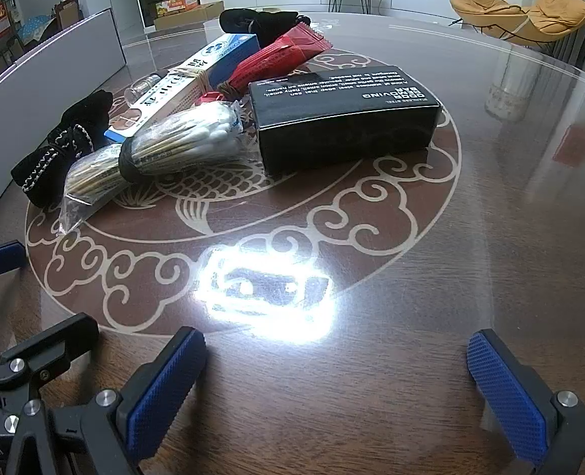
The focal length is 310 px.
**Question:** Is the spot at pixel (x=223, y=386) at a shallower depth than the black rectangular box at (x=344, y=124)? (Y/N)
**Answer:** Y

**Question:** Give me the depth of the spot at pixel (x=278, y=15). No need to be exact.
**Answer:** 27 cm

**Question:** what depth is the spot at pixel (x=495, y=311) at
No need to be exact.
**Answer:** 12 cm

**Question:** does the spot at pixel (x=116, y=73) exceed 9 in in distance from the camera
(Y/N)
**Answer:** Y

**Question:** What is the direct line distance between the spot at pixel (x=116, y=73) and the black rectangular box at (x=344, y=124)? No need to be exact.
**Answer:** 41 cm

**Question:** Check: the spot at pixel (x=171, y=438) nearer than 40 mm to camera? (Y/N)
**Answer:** N

